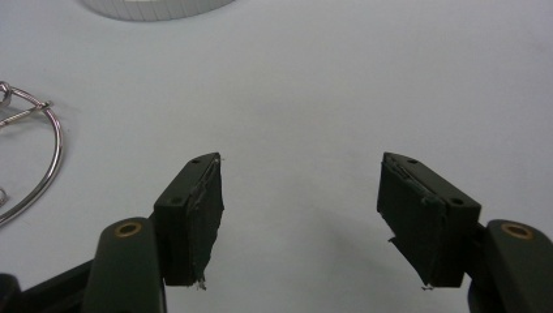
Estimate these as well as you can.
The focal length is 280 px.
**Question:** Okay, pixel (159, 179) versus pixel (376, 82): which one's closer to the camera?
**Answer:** pixel (159, 179)

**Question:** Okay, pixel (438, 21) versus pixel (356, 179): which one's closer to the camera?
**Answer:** pixel (356, 179)

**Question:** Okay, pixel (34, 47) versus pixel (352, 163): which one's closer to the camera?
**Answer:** pixel (352, 163)

